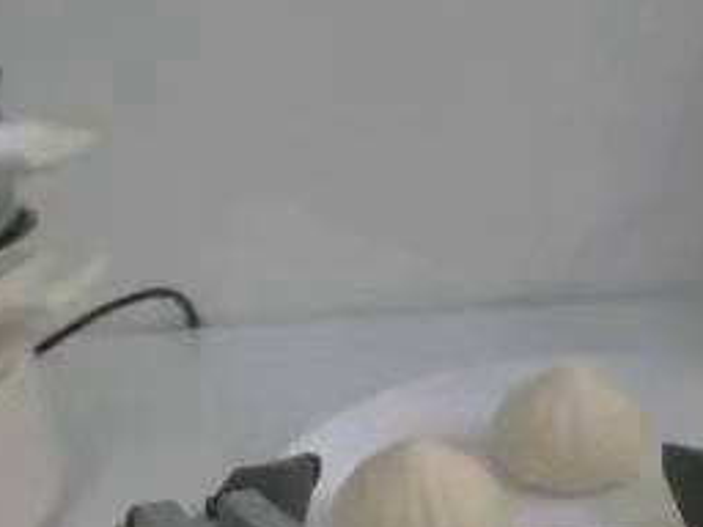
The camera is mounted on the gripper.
Pixel <473, 127> from pixel <583, 240>, distance?
a: 0.366 m b: 0.221 m c: 0.134 m d: 0.081 m
c
Work out how far pixel <473, 215> is from the camera's viewpoint.
a: 0.744 m b: 0.496 m
a
Please tell me the depth of pixel <221, 267> as seen from the camera.
a: 0.760 m b: 4.476 m c: 1.372 m d: 2.478 m
a
